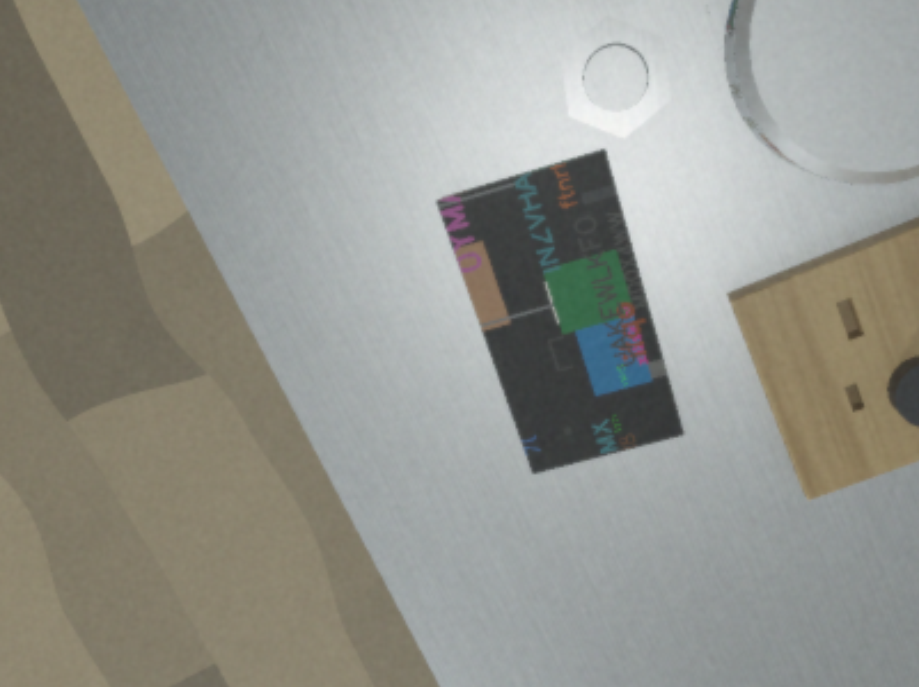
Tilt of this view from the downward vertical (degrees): 16
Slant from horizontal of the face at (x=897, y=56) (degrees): 0
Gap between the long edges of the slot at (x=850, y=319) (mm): 5
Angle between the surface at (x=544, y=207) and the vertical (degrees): 80
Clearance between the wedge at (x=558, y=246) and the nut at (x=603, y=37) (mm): 5
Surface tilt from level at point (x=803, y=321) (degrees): 0
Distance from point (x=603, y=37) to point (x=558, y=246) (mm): 66
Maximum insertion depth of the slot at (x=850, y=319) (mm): 9
